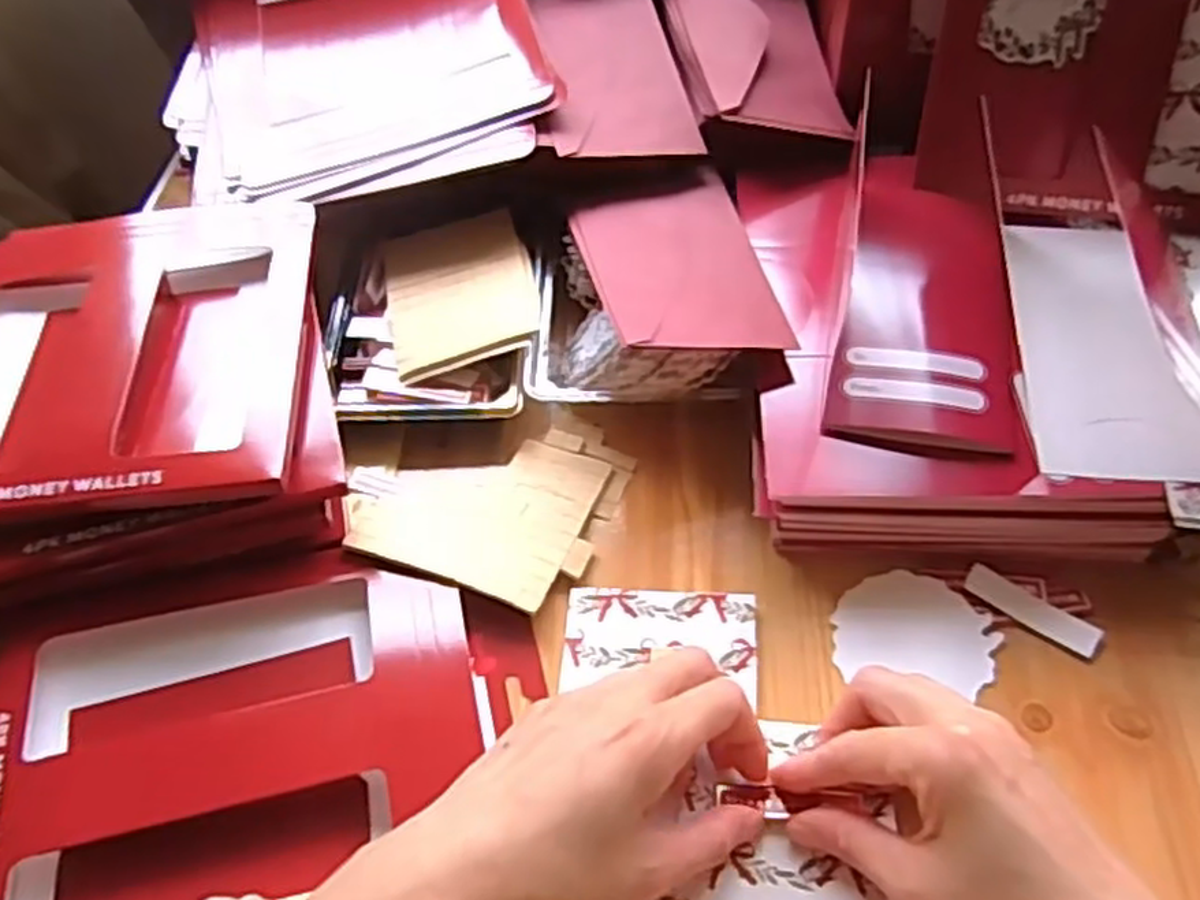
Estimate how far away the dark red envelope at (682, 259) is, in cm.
51.4
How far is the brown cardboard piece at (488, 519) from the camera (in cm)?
47.8
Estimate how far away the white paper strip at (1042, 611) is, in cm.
43.0
